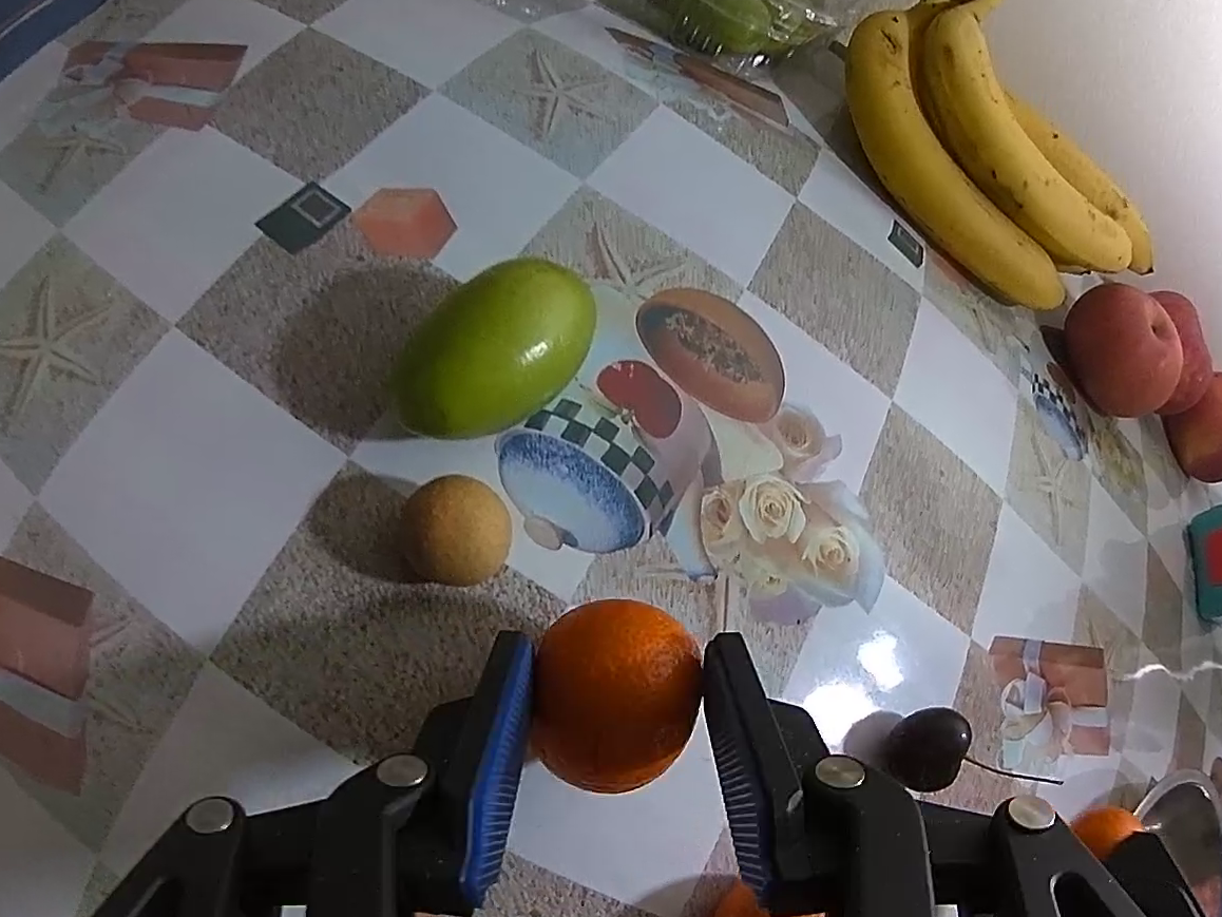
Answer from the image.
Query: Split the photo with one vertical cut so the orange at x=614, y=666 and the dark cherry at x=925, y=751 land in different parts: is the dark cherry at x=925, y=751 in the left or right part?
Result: Right
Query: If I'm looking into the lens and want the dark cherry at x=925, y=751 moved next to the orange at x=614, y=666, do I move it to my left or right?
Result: Right
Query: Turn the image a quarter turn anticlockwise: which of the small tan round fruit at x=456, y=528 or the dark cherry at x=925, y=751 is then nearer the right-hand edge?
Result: The dark cherry
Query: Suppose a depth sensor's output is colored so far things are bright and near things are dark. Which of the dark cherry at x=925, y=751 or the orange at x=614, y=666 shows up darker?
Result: The orange
